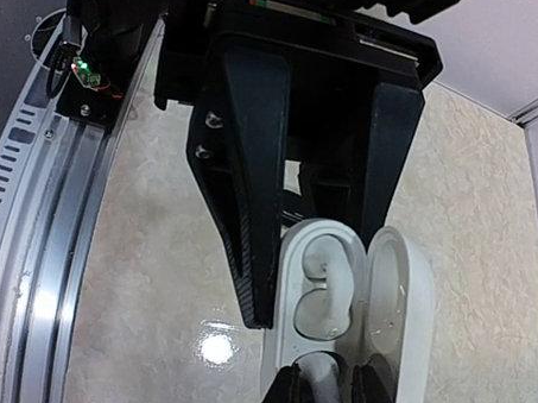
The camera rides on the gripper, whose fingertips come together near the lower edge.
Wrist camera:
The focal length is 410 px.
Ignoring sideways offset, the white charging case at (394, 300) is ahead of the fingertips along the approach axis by 0.9 centimetres.
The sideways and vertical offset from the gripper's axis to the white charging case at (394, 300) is 1.7 centimetres right and 2.1 centimetres up.
